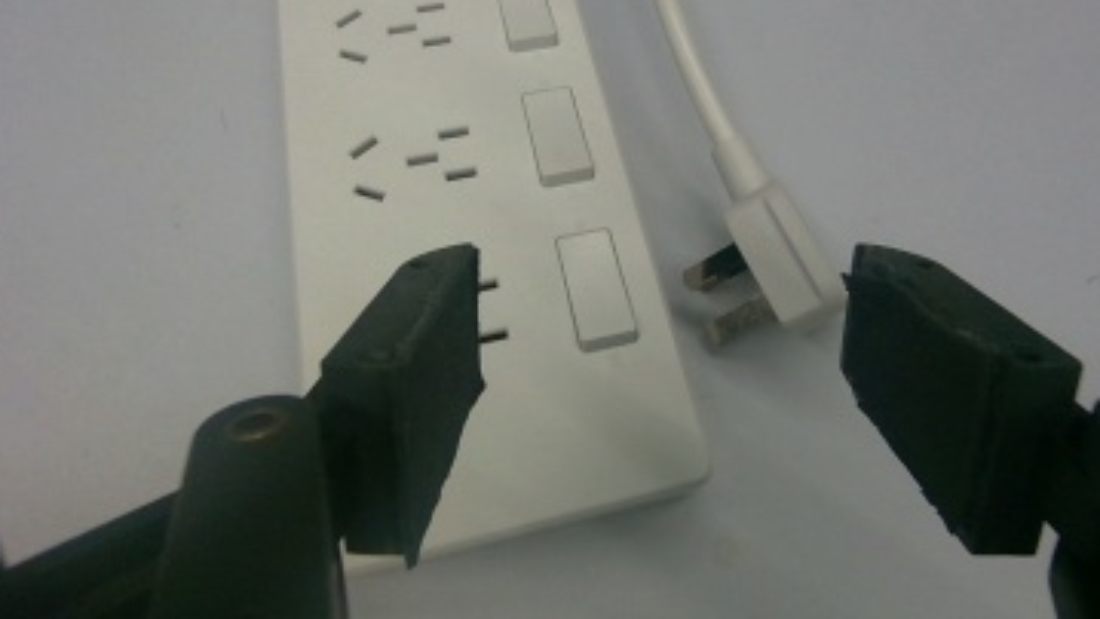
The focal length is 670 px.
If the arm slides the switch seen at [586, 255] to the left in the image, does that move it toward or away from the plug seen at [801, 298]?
away from
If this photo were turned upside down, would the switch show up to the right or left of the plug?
right
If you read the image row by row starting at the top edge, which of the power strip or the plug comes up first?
the power strip
